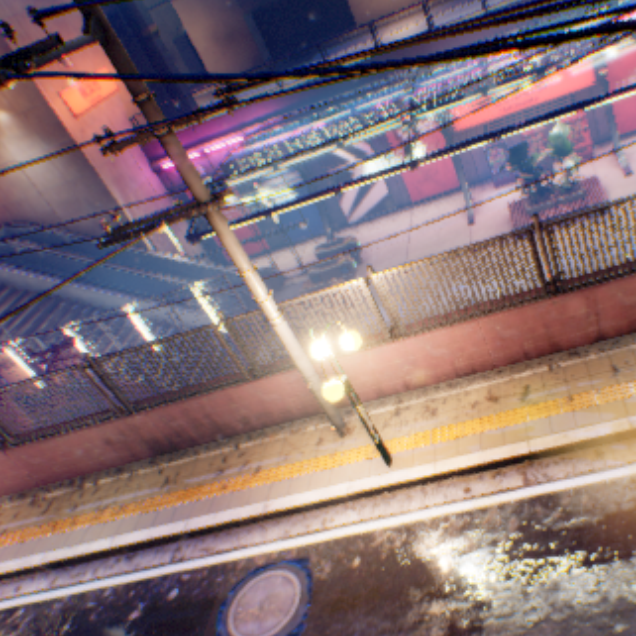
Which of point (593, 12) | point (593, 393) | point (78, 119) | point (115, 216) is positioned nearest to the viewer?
point (593, 393)

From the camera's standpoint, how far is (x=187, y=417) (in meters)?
11.6

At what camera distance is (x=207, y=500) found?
34.6ft

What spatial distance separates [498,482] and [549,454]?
805 millimetres

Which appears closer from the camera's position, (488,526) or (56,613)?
(488,526)

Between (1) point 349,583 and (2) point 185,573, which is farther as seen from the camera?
(2) point 185,573

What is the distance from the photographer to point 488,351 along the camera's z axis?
382 inches

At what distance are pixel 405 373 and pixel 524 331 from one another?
2.05 meters

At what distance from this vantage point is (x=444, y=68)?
83.5ft

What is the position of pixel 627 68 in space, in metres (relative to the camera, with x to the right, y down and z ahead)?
(13.95, -11.15, 27.58)

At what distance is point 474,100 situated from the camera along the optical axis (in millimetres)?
19637

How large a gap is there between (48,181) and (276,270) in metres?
10.3

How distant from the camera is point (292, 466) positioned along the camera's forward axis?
10.2 meters

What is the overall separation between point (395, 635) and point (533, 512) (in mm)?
2279

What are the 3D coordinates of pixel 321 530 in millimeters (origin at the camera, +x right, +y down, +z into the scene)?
(97, 3098, 9067)

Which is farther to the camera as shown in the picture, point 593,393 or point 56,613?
point 56,613

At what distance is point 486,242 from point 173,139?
4.10 m

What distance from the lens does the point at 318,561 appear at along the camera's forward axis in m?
8.60

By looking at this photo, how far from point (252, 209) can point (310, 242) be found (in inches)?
131

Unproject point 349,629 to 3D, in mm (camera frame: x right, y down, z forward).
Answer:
(401, 3815, 7457)

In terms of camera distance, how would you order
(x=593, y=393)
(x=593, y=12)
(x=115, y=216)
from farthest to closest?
(x=593, y=12)
(x=115, y=216)
(x=593, y=393)

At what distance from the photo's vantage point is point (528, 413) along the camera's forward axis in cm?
875

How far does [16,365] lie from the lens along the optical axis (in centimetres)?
2590
